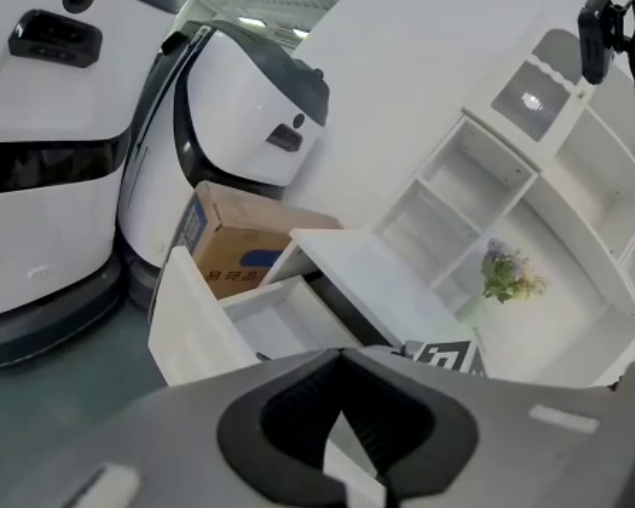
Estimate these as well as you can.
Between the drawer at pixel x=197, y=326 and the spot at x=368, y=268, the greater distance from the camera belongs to the spot at x=368, y=268.
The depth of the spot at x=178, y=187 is 568 millimeters.
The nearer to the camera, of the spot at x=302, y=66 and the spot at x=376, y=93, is the spot at x=302, y=66.
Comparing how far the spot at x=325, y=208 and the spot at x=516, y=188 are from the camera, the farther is the spot at x=325, y=208.
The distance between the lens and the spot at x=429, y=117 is 734 millimeters.
